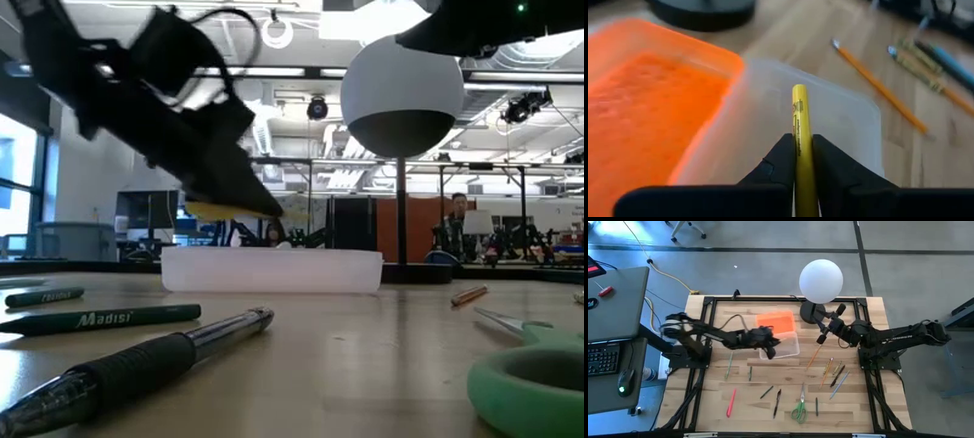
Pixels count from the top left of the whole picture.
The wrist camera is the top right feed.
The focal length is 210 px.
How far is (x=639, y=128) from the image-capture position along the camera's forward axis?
0.17m

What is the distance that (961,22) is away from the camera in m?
0.41

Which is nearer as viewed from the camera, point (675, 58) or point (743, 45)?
point (675, 58)

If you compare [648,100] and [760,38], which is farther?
[760,38]

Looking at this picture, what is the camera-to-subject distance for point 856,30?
350mm

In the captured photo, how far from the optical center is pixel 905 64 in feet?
1.03

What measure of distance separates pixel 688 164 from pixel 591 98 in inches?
4.09

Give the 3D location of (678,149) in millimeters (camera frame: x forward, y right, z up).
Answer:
(170, -82, -33)

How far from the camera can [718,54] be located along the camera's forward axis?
211 mm

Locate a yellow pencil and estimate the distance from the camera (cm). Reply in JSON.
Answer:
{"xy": [800, 131], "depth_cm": 9.8}

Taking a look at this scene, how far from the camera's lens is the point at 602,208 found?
138mm

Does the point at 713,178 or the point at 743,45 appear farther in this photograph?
the point at 743,45

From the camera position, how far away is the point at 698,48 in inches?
8.39

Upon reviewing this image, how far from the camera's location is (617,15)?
0.853ft

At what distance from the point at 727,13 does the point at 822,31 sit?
145 millimetres

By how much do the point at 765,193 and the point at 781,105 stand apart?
18.5 cm

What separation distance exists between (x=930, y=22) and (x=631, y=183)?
0.55 metres

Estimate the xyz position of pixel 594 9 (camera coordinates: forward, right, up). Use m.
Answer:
(0.258, -0.224, 0.119)
